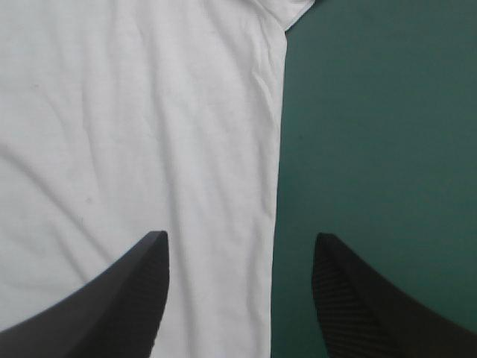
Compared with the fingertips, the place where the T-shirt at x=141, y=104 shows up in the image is higher.
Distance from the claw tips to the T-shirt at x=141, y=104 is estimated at 18.8cm.
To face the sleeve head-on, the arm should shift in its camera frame up.
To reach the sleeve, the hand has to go right.
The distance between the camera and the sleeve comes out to 27.9cm.
